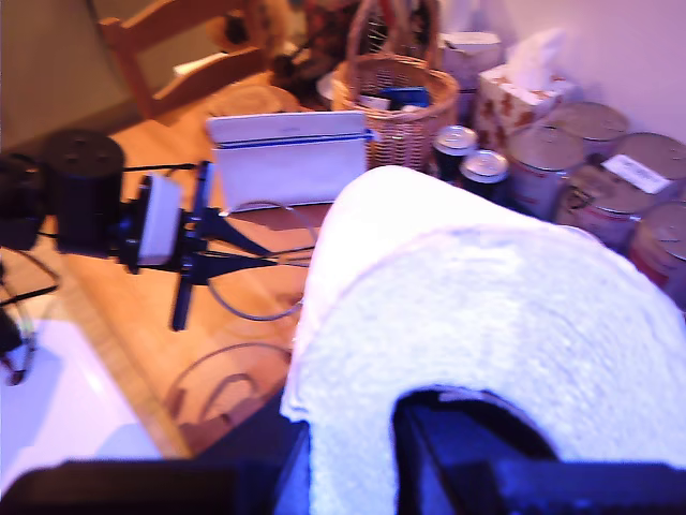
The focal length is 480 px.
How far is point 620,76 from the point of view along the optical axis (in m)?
0.702

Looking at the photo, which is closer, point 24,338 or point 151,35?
point 24,338

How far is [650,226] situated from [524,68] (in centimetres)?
32.4

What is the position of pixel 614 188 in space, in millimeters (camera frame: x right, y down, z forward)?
(326, -89, 602)

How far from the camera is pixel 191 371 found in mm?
578

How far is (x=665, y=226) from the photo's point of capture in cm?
55.8

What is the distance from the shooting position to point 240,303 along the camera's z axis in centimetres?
64.3

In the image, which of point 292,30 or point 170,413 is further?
point 292,30

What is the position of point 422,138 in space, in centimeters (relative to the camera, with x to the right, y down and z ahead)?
(10.9, -18.3, 73.2)

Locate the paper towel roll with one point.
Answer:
(482, 311)

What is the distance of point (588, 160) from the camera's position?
0.638 m

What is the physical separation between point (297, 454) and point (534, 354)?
0.157 ft

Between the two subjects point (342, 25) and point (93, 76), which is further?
point (93, 76)

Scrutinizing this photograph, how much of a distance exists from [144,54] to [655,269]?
0.896 meters

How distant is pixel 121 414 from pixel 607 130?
0.718 metres

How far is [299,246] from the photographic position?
709mm

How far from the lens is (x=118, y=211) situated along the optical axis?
0.423m

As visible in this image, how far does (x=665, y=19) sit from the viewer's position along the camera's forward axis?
2.036 feet
